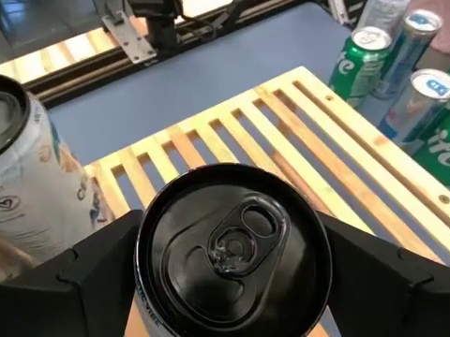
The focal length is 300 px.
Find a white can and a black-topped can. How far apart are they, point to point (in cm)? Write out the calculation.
White can: pixel (3, 140), depth: about 12.6 cm
Black-topped can: pixel (232, 257), depth: about 8.5 cm
Difference in the image plane: about 9.9 cm
Depth difference = 12.6 - 8.5 = 4.1 cm
Distance = sqrt(difference in the image plane^2 + depth difference^2) = sqrt(9.9^2 + 4.1^2) = 10.7 cm
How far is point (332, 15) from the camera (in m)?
0.705
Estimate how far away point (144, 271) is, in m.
0.084
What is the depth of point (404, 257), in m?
0.069
